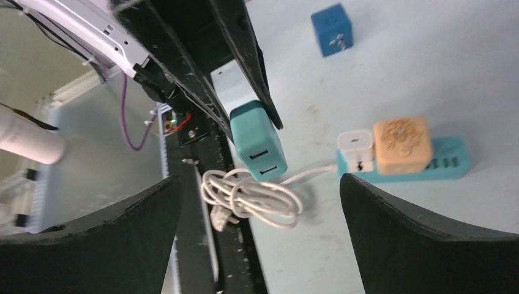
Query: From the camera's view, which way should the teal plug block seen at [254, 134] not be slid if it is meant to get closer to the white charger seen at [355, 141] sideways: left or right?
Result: left
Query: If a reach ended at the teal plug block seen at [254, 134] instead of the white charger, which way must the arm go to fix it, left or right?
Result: right
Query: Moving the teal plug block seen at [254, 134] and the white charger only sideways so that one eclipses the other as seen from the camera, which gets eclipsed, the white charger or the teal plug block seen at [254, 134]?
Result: the white charger
